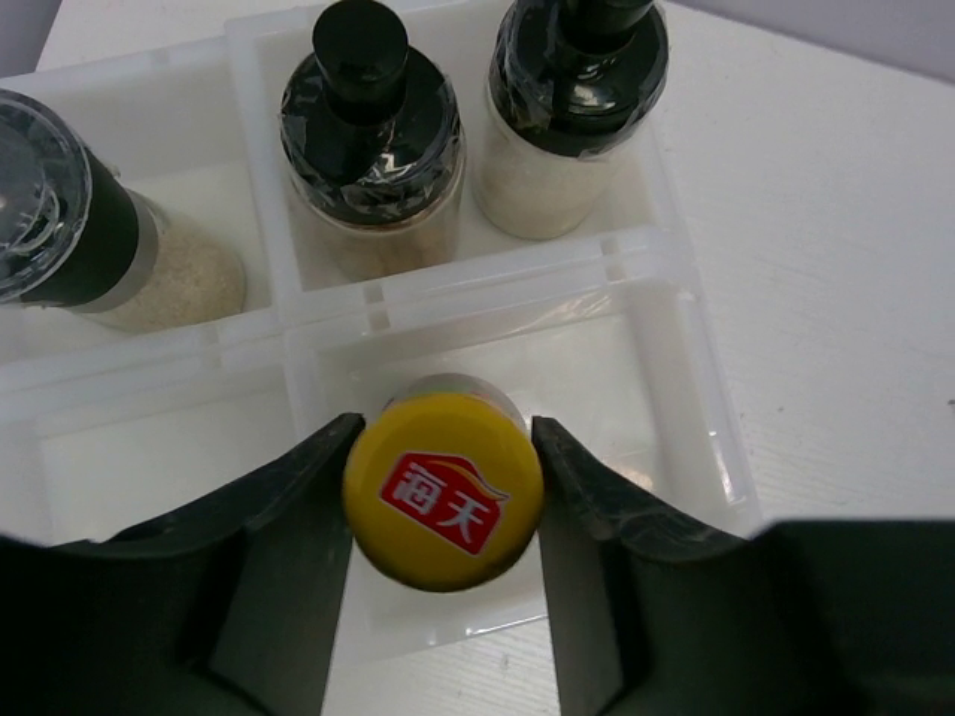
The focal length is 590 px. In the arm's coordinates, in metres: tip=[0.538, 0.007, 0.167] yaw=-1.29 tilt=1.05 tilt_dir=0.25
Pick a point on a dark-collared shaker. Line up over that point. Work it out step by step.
Dark-collared shaker: pixel (60, 209)
Where the gripper would land: (445, 429)
Gap right in the picture ≈ -0.109 m
Gap up in the picture ≈ 0.060 m
Picture right, in the arm's axes = (cos(yaw), sin(yaw)) = (cos(-1.29), sin(-1.29)) = (0.277, -0.961)
Picture up, in the arm's axes = (-sin(yaw), cos(yaw)) = (0.961, 0.277)
Move = gap right × picture right + gap up × picture up = -0.109 × (0.277, -0.961) + 0.060 × (0.961, 0.277) = (0.027, 0.121) m
New position = tip + move = (0.538, 0.007) + (0.027, 0.121) = (0.565, 0.128) m
Distance to move = √(0.027² + 0.121²) = 0.124 m
Lined up already (within 0.02 m)? 0.124 ≥ 0.02, so no
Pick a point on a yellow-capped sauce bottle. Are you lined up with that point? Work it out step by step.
Yellow-capped sauce bottle: pixel (442, 491)
Where the gripper would land: (445, 429)
Gap right in the picture ≈ -0.001 m
Gap up in the picture ≈ -0.013 m
Picture right, in the arm's axes = (cos(yaw), sin(yaw)) = (cos(-1.29), sin(-1.29)) = (0.277, -0.961)
Picture up, in the arm's axes = (-sin(yaw), cos(yaw)) = (0.961, 0.277)
Move = gap right × picture right + gap up × picture up = -0.001 × (0.277, -0.961) + (-0.013) × (0.961, 0.277) = (-0.013, -0.003) m
New position = tip + move = (0.538, 0.007) + (-0.013, -0.003) = (0.525, 0.004) m
Distance to move = √((-0.013)² + (-0.003)²) = 0.013 m
Lined up (within 0.02 m)? 0.013 < 0.02, so yes
